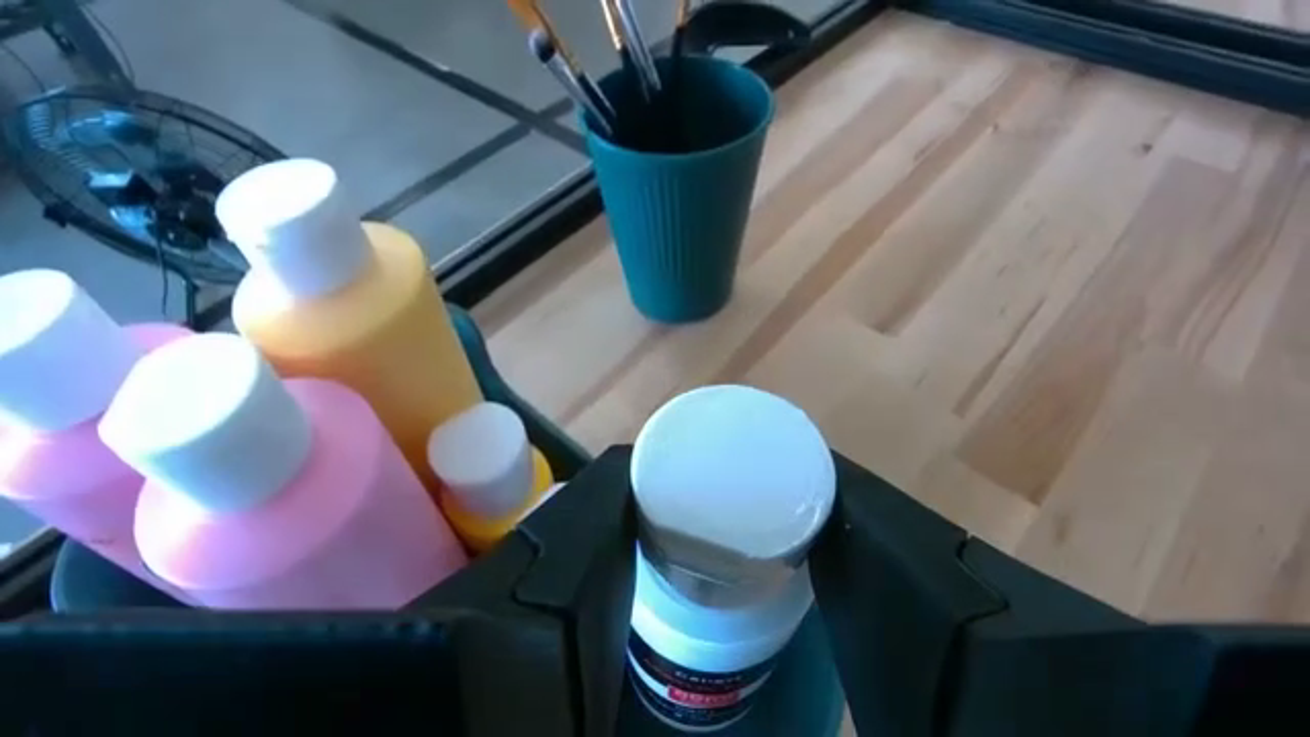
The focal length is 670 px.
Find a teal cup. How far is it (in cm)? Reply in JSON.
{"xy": [676, 164], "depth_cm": 25.4}
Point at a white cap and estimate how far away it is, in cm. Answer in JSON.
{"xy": [207, 422], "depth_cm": 10.9}
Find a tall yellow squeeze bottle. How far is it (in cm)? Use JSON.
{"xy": [338, 308], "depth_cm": 15.9}
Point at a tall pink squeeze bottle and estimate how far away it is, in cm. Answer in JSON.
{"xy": [289, 518], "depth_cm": 12.5}
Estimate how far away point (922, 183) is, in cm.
40.5
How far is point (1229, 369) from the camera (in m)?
0.305
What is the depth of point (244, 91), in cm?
226.1
